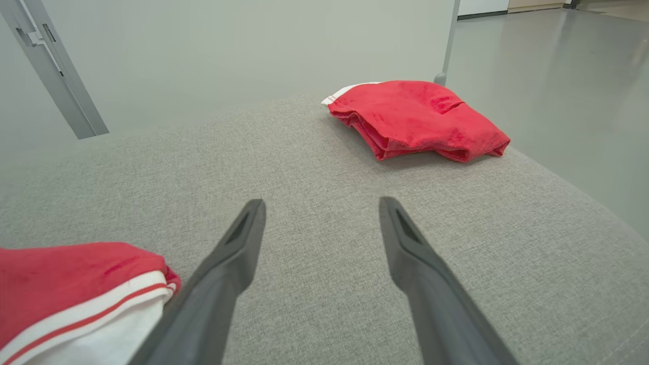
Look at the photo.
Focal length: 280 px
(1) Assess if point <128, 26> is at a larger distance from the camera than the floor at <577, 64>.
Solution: no
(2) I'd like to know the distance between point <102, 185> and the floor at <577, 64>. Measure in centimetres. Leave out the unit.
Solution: 326.7
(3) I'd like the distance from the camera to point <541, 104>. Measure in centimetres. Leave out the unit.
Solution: 188.2
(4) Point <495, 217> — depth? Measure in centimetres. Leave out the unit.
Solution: 24.2
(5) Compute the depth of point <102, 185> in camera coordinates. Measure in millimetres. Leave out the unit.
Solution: 276
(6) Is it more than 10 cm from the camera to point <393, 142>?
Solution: yes
